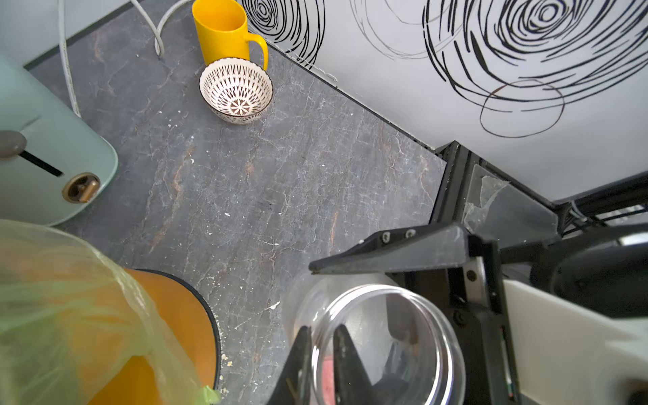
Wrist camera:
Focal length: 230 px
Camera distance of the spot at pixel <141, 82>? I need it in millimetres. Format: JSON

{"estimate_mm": 398}

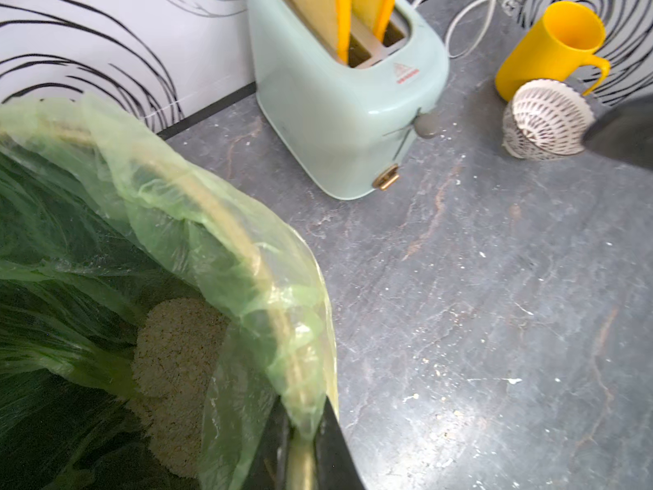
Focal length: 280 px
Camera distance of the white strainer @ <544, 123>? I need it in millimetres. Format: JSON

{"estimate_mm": 450}

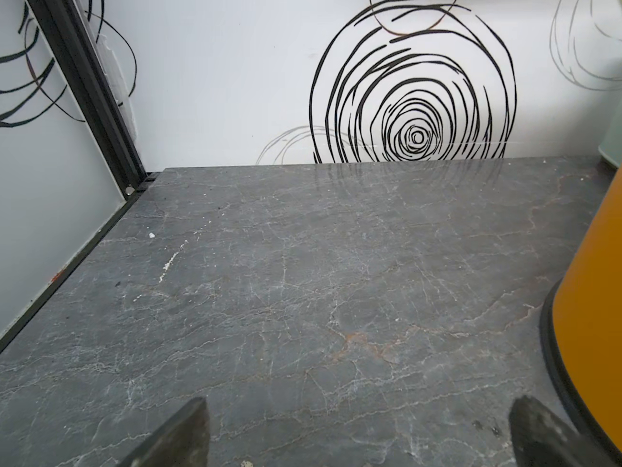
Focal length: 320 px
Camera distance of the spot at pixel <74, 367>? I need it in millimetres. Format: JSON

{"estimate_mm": 261}

